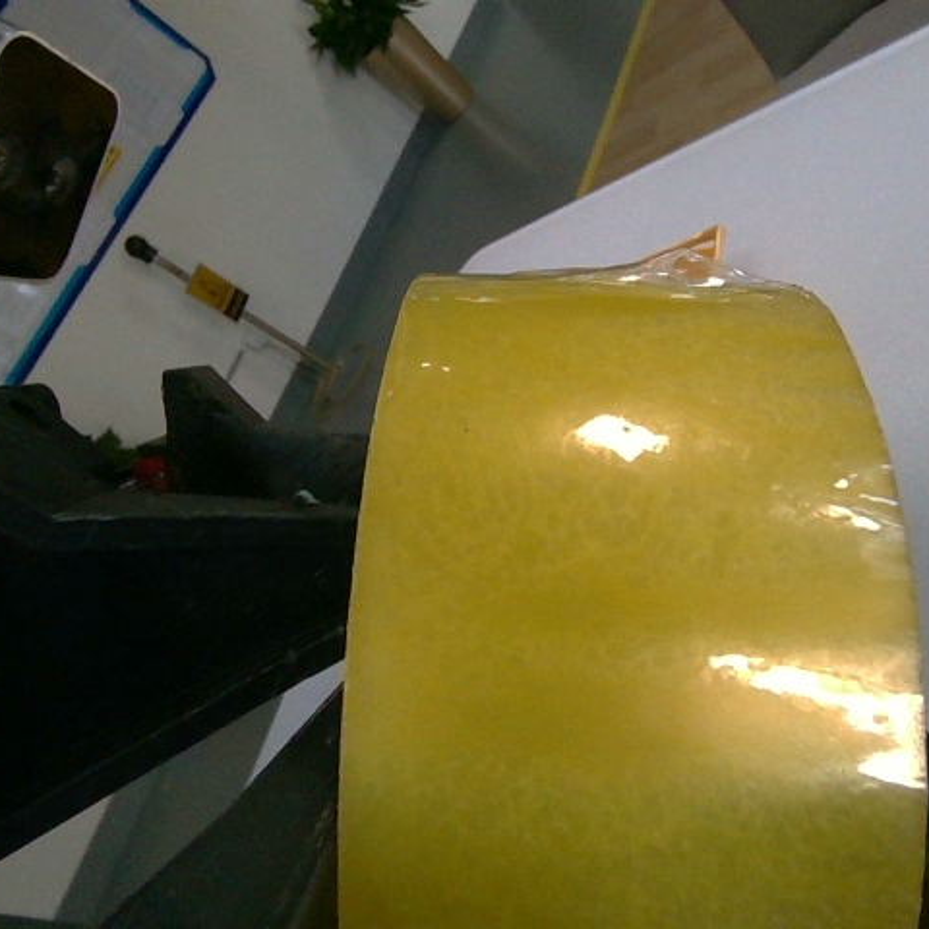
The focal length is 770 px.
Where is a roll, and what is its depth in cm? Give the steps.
Position in the image: (629, 641)
Endpoints: (353, 598), (914, 598)
Size in pixels = 914 − 353 = 561 px
Actual size ≈ 4.7 cm
Depth = focal length × actual size / size in pixels = 770 × 4.7 / 561 = 6.5 cm
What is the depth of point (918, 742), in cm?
6.2
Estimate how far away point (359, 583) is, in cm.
6.5
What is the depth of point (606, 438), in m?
0.07
